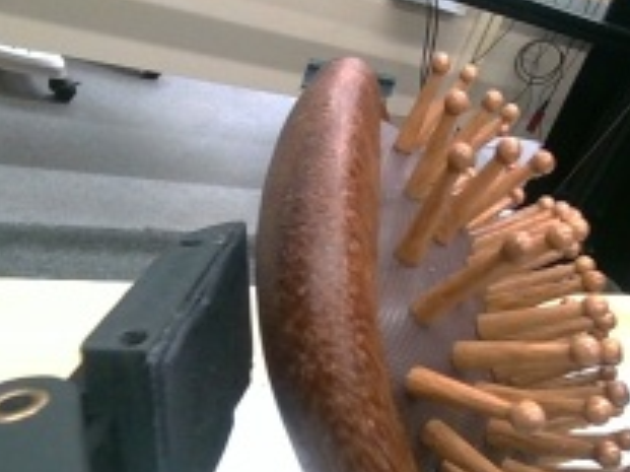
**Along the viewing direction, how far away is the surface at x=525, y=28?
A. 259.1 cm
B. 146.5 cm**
B

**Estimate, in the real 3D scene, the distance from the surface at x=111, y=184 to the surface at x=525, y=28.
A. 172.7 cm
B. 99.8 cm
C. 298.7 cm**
B

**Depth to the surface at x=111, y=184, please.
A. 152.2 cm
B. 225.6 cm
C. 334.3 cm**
A

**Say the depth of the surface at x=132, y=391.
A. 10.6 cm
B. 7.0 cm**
B

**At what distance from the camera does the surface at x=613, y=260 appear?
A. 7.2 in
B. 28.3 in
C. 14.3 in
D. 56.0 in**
D

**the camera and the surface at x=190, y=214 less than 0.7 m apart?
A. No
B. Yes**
A

